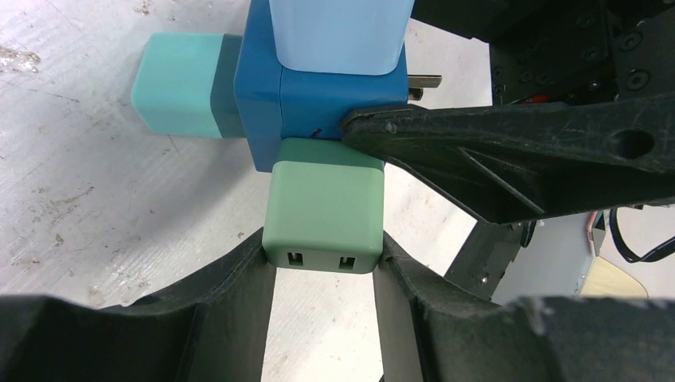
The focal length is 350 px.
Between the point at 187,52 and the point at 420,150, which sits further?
the point at 187,52

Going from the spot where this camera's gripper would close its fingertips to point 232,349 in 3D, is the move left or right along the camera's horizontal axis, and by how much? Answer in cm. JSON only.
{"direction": "left", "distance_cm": 2.1}

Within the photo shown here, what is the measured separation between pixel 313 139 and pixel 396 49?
43mm

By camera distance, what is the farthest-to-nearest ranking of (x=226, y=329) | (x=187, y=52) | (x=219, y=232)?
(x=219, y=232)
(x=187, y=52)
(x=226, y=329)

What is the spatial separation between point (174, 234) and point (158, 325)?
0.465ft

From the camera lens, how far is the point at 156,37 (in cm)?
14.0

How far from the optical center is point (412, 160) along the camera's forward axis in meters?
0.128

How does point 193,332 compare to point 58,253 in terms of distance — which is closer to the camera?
point 193,332

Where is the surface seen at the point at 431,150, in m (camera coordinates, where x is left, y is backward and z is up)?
(-0.033, -0.117, 0.015)

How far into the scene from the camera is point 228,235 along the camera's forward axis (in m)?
0.201

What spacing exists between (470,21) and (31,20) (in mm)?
180

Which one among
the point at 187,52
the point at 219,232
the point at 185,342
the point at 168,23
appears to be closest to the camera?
the point at 185,342

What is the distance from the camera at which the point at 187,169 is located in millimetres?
180

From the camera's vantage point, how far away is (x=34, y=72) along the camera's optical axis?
135 mm

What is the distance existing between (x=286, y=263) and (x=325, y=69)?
6.7cm

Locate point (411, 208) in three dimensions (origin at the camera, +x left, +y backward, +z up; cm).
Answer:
(-6.9, -31.3, -1.2)

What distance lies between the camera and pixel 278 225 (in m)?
0.112

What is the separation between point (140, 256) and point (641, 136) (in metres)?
0.202

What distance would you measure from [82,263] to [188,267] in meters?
0.049

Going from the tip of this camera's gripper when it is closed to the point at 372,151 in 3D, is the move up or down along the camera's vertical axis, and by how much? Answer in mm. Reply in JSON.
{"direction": "up", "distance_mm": 33}

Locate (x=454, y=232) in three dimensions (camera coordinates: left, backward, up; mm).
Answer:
(-128, -371, -40)

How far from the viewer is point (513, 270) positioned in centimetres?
50.6

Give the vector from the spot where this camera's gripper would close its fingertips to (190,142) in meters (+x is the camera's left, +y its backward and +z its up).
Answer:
(0.070, -0.029, 0.045)

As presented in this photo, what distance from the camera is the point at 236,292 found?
0.295 ft

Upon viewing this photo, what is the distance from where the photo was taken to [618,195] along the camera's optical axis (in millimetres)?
105

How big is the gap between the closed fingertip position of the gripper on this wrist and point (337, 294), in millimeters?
136

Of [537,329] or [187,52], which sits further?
[187,52]
